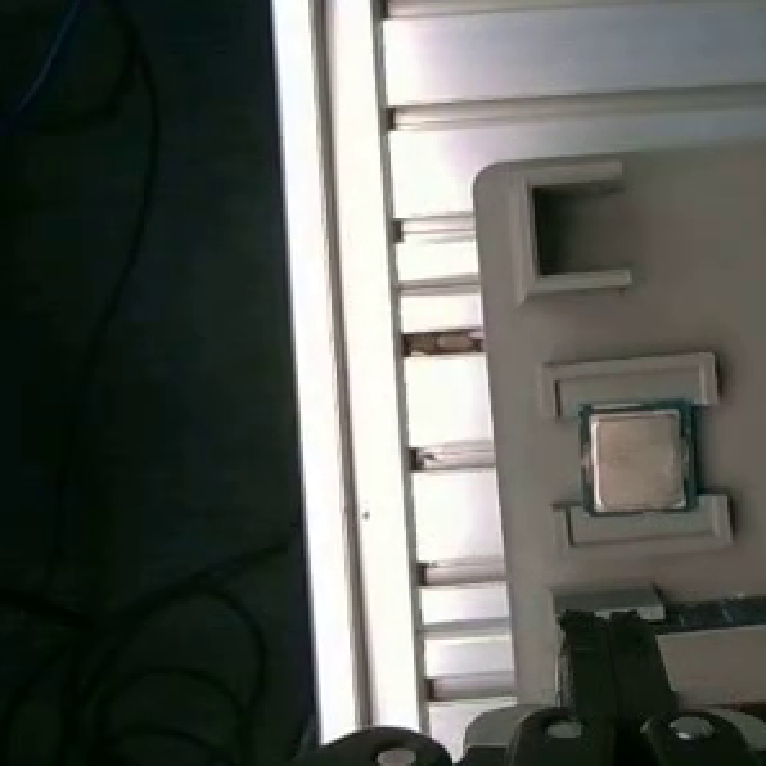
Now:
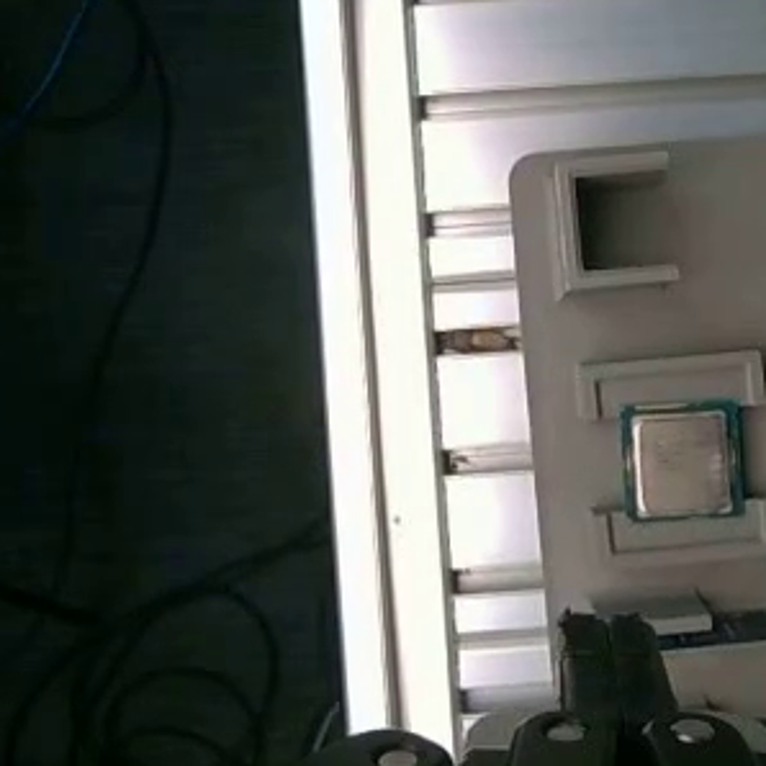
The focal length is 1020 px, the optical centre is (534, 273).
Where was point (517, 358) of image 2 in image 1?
[481, 359]
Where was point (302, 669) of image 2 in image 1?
[290, 667]
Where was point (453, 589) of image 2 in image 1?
[420, 582]
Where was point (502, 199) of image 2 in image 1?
[468, 206]
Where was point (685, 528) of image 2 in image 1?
[640, 522]
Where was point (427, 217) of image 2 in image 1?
[396, 223]
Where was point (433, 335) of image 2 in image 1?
[400, 337]
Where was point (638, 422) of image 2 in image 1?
[596, 421]
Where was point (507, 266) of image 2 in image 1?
[472, 270]
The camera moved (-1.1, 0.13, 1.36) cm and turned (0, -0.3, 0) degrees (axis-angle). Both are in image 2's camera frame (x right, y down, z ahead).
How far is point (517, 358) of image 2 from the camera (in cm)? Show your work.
Same point in image 1: (481, 359)
Lens distortion: small
Without the rotation = (481, 359) rotated by (0, 0.3, 0) degrees = (486, 359)
Disparity in x = 486 - 517 = -31 px
Pixels from centre = 486 - 534 = -48 px
Depth = (focal length * move right - pixels from centre * move ahead) / disparity = (1020 * (-1.1) - (-48) * 1.36) / (-31) = (-1122 - (-65.28)) / (-31) = -1056.72 / (-31) = 34.1 cm
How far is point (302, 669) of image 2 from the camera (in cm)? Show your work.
Same point in image 1: (290, 667)
Lens distortion: small
Without the rotation = (290, 667) rotated by (0, 0.3, 0) degrees = (296, 667)
Disparity in x = 296 - 302 = -6 px, too small to triangulate
Depth: about 116.0 cm
